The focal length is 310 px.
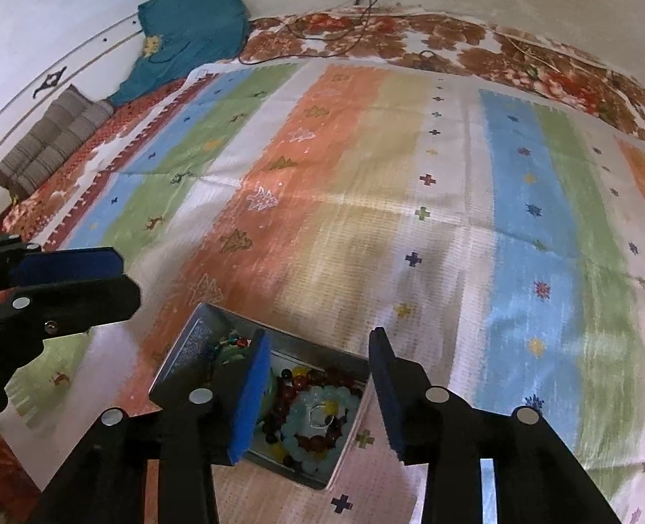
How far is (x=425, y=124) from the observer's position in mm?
417

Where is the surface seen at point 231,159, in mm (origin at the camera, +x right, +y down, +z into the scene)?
(-132, -150, 418)

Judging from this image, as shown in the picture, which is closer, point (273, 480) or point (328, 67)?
point (273, 480)

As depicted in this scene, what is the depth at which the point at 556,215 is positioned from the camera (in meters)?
0.301

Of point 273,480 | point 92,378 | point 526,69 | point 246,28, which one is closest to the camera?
point 273,480

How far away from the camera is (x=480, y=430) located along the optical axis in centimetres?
6.7

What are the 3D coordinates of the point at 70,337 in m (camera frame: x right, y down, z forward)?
(-0.316, 0.093, 0.279)

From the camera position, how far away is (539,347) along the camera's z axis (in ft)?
0.737

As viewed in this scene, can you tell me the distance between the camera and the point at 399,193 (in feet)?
1.117

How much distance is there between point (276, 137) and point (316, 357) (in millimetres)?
341

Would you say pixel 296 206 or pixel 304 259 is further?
pixel 296 206

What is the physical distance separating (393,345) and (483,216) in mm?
181

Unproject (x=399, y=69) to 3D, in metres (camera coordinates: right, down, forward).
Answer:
(0.163, -0.410, 0.546)

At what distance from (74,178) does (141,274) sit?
17.03 inches

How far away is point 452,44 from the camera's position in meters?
0.575

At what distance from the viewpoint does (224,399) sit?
7.7 cm

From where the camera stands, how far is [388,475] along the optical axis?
186 mm

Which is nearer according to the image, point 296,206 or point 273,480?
point 273,480

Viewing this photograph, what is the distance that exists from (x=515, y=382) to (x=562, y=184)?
0.984 feet

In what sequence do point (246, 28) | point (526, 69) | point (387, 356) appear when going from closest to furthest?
point (387, 356), point (526, 69), point (246, 28)

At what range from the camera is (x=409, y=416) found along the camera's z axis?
74 mm

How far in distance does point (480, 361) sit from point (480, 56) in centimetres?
70.9

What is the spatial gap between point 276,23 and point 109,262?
0.978m
